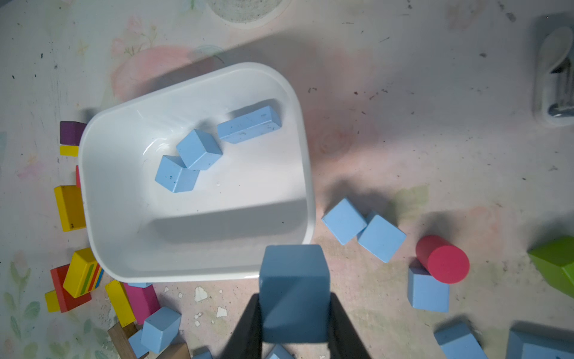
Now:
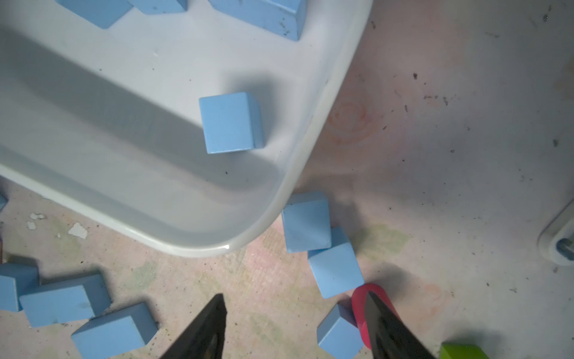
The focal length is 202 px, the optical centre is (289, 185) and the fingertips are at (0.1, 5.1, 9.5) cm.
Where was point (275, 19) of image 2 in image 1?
[265, 128]
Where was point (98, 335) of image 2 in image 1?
out of view
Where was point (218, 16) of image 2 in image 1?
[239, 145]
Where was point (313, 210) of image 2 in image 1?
[341, 209]
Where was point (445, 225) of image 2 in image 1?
[448, 159]
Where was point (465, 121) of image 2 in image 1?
[407, 91]
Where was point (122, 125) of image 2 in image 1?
[220, 231]
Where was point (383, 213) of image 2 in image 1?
[396, 181]
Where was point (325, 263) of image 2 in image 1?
[371, 238]
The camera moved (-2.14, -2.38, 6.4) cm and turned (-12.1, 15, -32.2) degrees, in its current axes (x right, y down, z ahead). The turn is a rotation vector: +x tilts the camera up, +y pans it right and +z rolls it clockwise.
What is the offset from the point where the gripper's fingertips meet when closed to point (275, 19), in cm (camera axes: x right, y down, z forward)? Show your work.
Same point in image 1: (265, 128)
Lens distortion: small, but non-square pixels can throw off triangulation
Depth by eye ≈ 12.1 cm
Right of the camera ≈ -0.9 cm
Down from the camera ≈ -9.3 cm
From the fingertips = (right, down, depth) − fingertips = (-0.9, -9.3, 12.1) − (0.1, 5.1, 9.5) = (-1.0, -14.4, 2.6) cm
Between the fingers? no
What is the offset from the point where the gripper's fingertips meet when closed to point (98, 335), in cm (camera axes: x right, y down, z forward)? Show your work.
Same point in image 1: out of view, so can't triangulate
Depth by eye ≈ 16.7 cm
Right of the camera ≈ -15.9 cm
Down from the camera ≈ 11.5 cm
From the fingertips = (right, down, depth) − fingertips = (-15.9, 11.5, 16.7) − (0.1, 5.1, 9.5) = (-16.0, 6.4, 7.2) cm
Between the fingers? no
